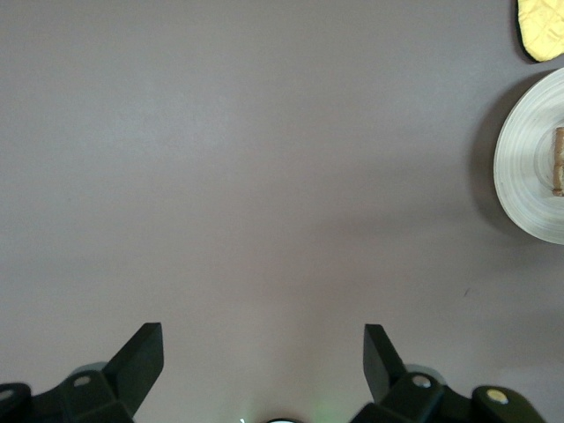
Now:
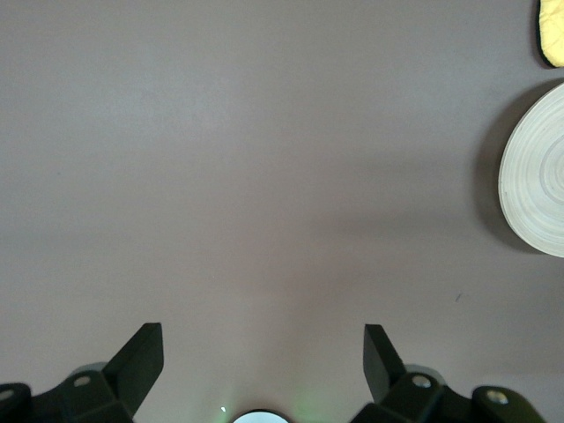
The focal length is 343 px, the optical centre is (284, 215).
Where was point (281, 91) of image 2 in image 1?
[277, 104]
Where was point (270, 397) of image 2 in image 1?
[289, 405]
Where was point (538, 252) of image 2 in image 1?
[539, 241]
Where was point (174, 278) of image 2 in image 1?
[185, 292]
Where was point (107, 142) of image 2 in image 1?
[114, 165]
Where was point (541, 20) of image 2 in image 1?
[520, 19]
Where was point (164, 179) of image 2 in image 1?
[170, 197]
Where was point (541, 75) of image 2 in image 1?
[525, 70]
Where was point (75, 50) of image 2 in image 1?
[79, 81]
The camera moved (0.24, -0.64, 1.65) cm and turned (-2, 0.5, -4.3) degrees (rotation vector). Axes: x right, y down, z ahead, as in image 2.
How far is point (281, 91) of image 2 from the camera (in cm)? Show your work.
Match in image 1: (277, 104)
Lens distortion: small
Without the rotation = (277, 104) rotated by (2, -0.5, 4.3) degrees = (283, 90)
Shift in x = 283 - 281 = 2 px, too small to triangulate
Depth ≈ 55.4 cm
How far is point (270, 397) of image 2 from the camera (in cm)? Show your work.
Match in image 1: (289, 405)
Lens distortion: small
Without the rotation = (289, 405) rotated by (2, -0.5, 4.3) degrees = (272, 389)
Shift in y = 389 - 397 = -8 px, too small to triangulate
Depth ≈ 69.7 cm
